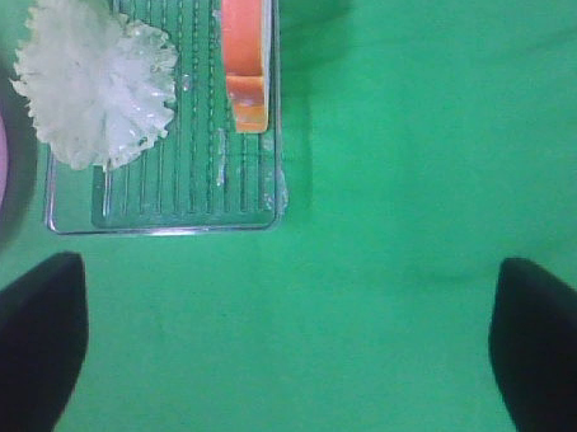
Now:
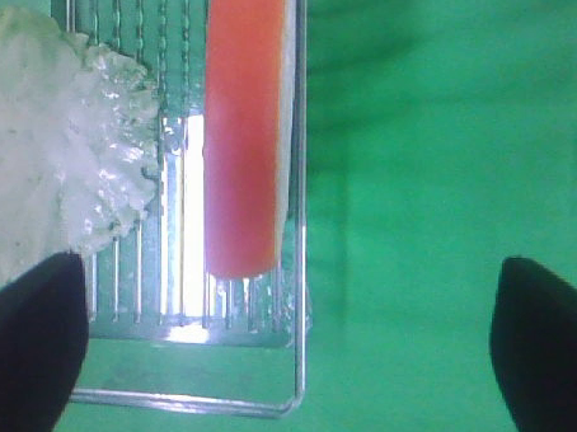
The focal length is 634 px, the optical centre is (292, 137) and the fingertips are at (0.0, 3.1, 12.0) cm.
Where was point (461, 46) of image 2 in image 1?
[383, 8]
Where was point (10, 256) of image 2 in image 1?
[72, 146]
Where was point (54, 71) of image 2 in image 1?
[104, 35]
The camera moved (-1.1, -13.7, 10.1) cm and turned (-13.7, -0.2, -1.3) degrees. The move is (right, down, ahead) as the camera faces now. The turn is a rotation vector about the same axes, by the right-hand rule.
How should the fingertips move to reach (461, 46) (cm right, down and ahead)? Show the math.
Same point in image 1: (383, 8)
Lens distortion: small
Corrected for the turn = (383, 8) rotated by (13.7, 0.2, 1.3) degrees = (398, -159)
Disparity in y = -159 - 46 = -205 px
Pixels from centre = -159 - 137 = -296 px
Depth = (focal length * move down - pixels from centre * move ahead) / disparity = (634 * (-13.7) - (-296) * 10.1) / (-205) = (-8685.8 - (-2989.6)) / (-205) = -5696.2 / (-205) = 27.8 cm
Right of the camera = (x - centre x) * depth / focal length = (461 - 292) * 27.8 / 634 = 7.4 cm
Down from the camera = (y - centre y) * depth / focal length = (46 - 137) * 27.8 / 634 = -4.0 cm
From the fingertips = (right, down, depth) - fingertips = (7.4, -4.0, 27.8) - (0.0, 3.1, 12.0) = (7.4, -7.1, 15.8) cm
If I closed now, would that point be between the fingertips? no
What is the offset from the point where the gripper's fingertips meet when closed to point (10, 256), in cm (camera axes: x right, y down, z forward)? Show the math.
Same point in image 1: (72, 146)
Lens distortion: small
Corrected for the turn = (72, 146) rotated by (13.7, 0.2, 1.3) degrees = (70, -13)
Disparity in y = -13 - 256 = -269 px
Pixels from centre = -13 - 137 = -150 px
Depth = (focal length * move down - pixels from centre * move ahead) / disparity = (634 * (-13.7) - (-150) * 10.1) / (-269) = (-8685.8 - (-1515)) / (-269) = -7170.8 / (-269) = 26.7 cm
Right of the camera ~ -11.7 cm
Down from the camera ~ 4.9 cm
From the fingertips = (right, down, depth) - fingertips = (-11.7, 4.9, 26.7) - (0.0, 3.1, 12.0) = (-11.7, 1.8, 14.7) cm
If I closed now, would that point be between the fingertips? no
